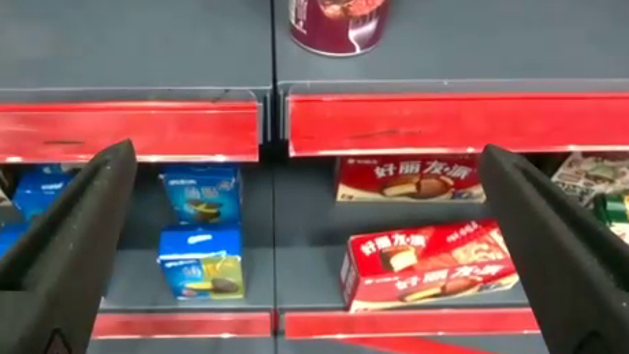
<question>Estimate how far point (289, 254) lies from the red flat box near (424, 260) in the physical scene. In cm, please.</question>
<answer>20.3 cm</answer>
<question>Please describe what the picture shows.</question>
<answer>Two dark gripper fingers extend towards grey store shelves with red edge strips, which hold blue and red snack boxes and a maroon can.</answer>
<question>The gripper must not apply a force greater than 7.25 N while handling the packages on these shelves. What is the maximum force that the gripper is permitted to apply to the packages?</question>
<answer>The maximum permitted force is 7.25 N.</answer>
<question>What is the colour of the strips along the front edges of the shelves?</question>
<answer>Red</answer>
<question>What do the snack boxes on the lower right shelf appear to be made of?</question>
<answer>Printed cardboard</answer>
